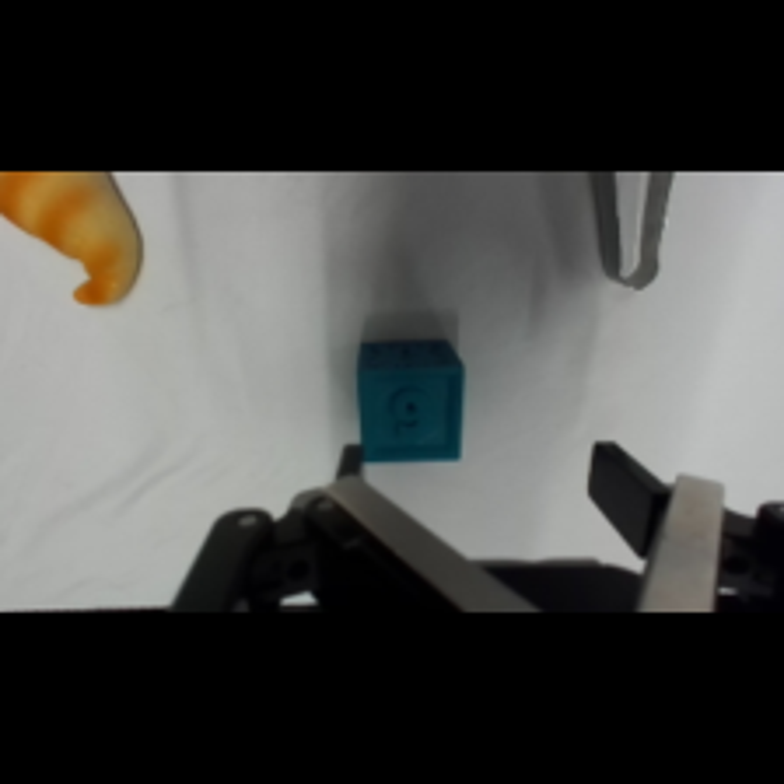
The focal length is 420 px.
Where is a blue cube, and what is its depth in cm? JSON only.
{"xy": [411, 400], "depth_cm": 22.6}
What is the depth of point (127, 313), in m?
0.252
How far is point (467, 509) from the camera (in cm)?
31.3
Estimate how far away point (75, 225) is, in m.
0.213
